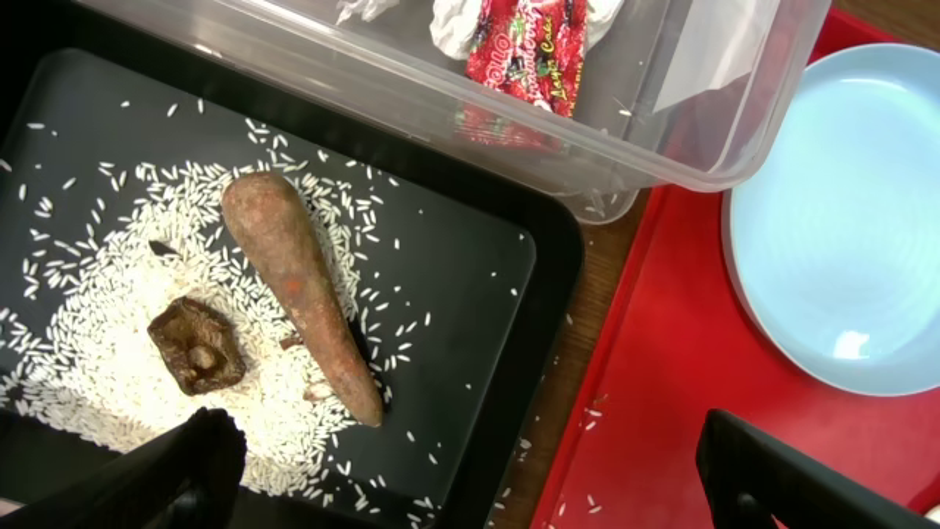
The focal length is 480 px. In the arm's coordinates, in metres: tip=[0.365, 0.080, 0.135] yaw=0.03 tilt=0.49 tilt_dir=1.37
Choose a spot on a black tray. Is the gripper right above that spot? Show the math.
Black tray: at (485, 279)
Where the gripper would land: (433, 339)
Offset right in the picture ≈ 0.026 m
Offset up in the picture ≈ 0.029 m
Picture right, in the arm's axes = (cos(yaw), sin(yaw)) = (cos(0.03), sin(0.03)) = (1.000, 0.030)
Picture up, in the arm's axes = (-sin(yaw), cos(yaw)) = (-0.030, 1.000)
Move = offset right * picture right + offset up * picture up = 0.026 * (1.000, 0.030) + 0.029 * (-0.030, 1.000) = (0.025, 0.030) m
Goal = tip + move = (0.365, 0.080) + (0.025, 0.030) = (0.390, 0.110) m
Distance to move = sqrt(0.025^2 + 0.030^2) = 0.039 m
Lined up (within 0.02 m)? 0.039 >= 0.02, so no
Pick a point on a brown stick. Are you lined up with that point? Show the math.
Brown stick: at (301, 294)
Where the gripper would land: (433, 339)
Offset right in the picture ≈ -0.057 m
Offset up in the picture ≈ 0.023 m
Picture right, in the arm's axes = (cos(yaw), sin(yaw)) = (cos(0.03), sin(0.03)) = (1.000, 0.030)
Picture up, in the arm's axes = (-sin(yaw), cos(yaw)) = (-0.030, 1.000)
Move = offset right * picture right + offset up * picture up = -0.057 * (1.000, 0.030) + 0.023 * (-0.030, 1.000) = (-0.058, 0.021) m
Goal = tip + move = (0.365, 0.080) + (-0.058, 0.021) = (0.307, 0.101) m
Distance to move = sqrt((-0.058)^2 + 0.021^2) = 0.062 m
Lined up (within 0.02 m)? 0.062 >= 0.02, so no
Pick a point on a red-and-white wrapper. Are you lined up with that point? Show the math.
Red-and-white wrapper: at (530, 53)
Where the gripper would land: (433, 339)
Offset right in the picture ≈ 0.042 m
Offset up in the picture ≈ 0.133 m
Picture right, in the arm's axes = (cos(yaw), sin(yaw)) = (cos(0.03), sin(0.03)) = (1.000, 0.030)
Picture up, in the arm's axes = (-sin(yaw), cos(yaw)) = (-0.030, 1.000)
Move = offset right * picture right + offset up * picture up = 0.042 * (1.000, 0.030) + 0.133 * (-0.030, 1.000) = (0.038, 0.134) m
Goal = tip + move = (0.365, 0.080) + (0.038, 0.134) = (0.403, 0.214) m
Distance to move = sqrt(0.038^2 + 0.134^2) = 0.139 m
Lined up (within 0.02 m)? 0.139 >= 0.02, so no
